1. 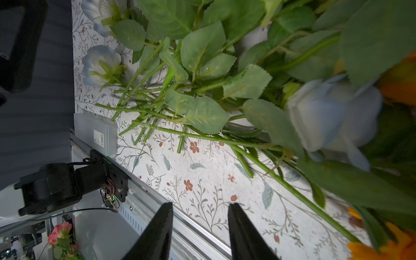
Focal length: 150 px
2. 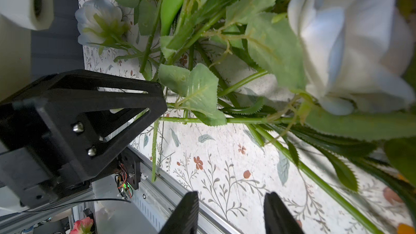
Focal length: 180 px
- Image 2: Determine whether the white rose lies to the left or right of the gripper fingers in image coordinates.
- Right
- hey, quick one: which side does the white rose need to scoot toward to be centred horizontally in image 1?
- Left
